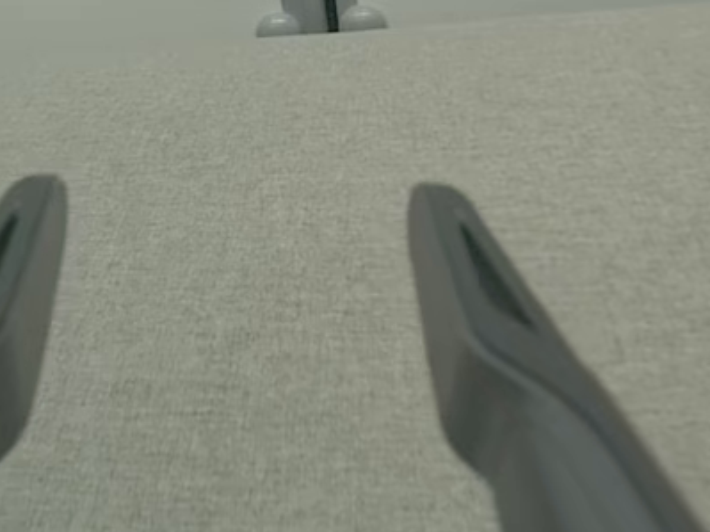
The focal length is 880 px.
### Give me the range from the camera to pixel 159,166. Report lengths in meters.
0.324 m

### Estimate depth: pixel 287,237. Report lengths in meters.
0.283 m

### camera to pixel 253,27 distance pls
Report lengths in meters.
0.709 m

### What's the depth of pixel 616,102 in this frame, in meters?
0.334 m

